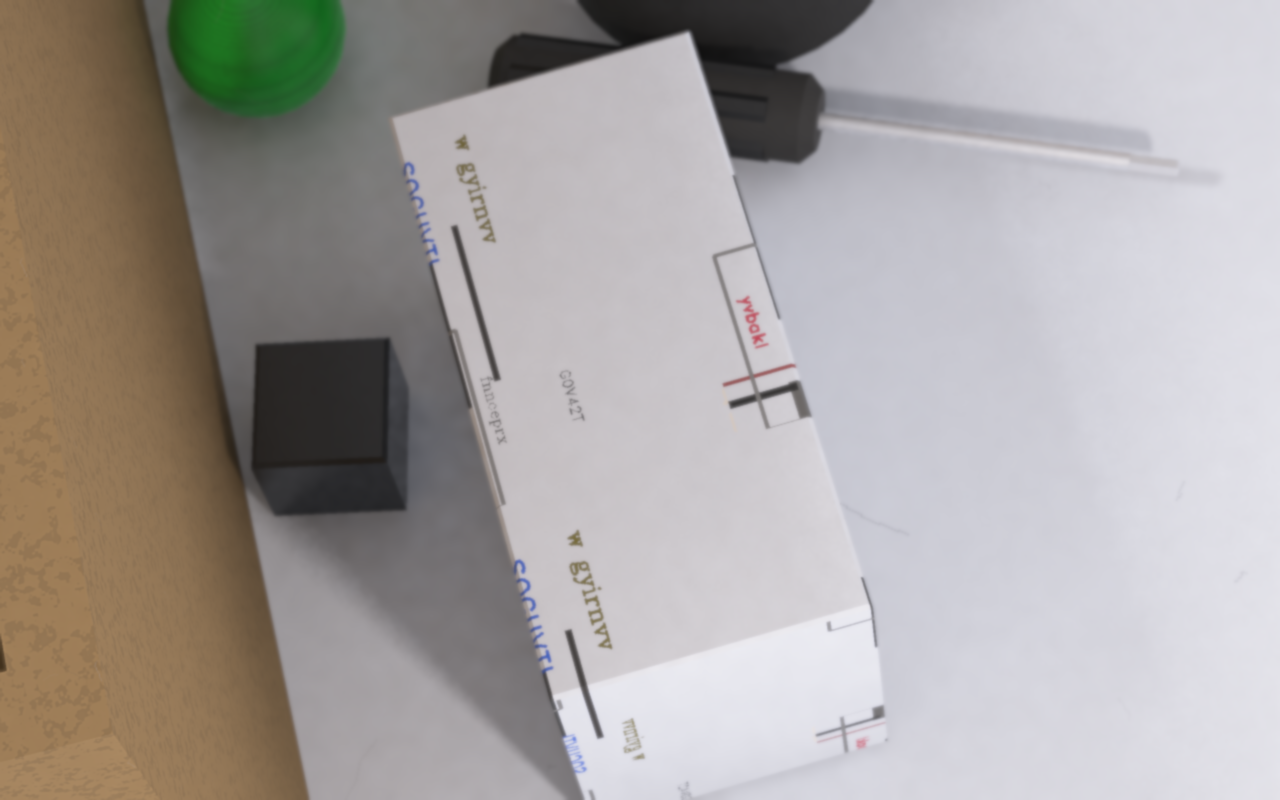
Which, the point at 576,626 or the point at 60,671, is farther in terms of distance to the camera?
the point at 576,626

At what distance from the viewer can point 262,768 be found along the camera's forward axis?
0.67 metres

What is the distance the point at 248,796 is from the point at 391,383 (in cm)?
12.7

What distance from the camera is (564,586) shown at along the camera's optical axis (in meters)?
0.66

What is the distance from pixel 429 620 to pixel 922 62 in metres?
0.16

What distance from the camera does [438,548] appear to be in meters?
0.75

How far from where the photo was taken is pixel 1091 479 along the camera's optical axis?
74.2 centimetres

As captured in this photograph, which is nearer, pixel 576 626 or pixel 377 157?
pixel 576 626

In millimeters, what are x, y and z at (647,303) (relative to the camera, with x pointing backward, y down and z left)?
(-683, -18, -1)

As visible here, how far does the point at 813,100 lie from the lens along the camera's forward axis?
0.76 m

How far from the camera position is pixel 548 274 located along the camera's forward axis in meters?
0.69

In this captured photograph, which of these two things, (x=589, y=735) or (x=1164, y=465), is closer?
(x=589, y=735)

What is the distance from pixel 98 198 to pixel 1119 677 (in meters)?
0.22

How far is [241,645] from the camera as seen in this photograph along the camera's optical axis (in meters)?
0.68

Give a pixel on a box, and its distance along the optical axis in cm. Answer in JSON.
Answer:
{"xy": [643, 428], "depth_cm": 67.3}

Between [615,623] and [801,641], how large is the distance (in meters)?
0.03

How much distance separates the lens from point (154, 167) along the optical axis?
0.74 m

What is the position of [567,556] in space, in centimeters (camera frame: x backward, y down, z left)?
(-66.4, 2.8, 1.3)
